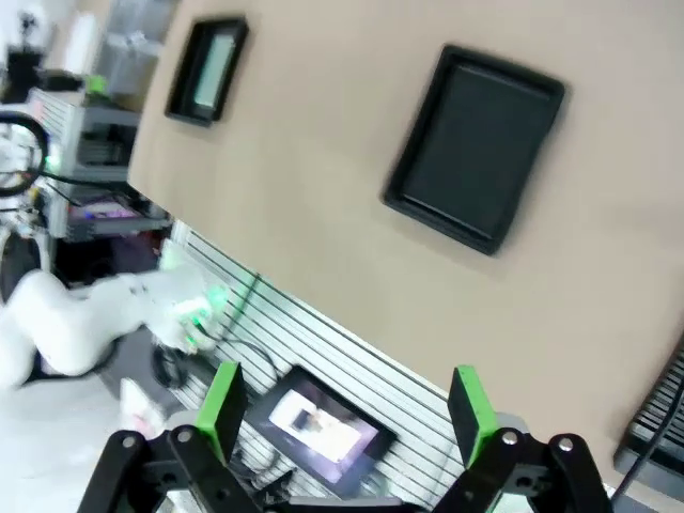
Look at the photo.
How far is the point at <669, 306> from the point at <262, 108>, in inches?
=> 22.4 in
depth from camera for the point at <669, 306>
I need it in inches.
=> 11.2 in
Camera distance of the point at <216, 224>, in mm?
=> 582 mm
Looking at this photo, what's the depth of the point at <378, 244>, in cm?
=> 44.6 cm
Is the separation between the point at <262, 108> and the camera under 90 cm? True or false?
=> true
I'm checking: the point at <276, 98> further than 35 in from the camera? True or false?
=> false
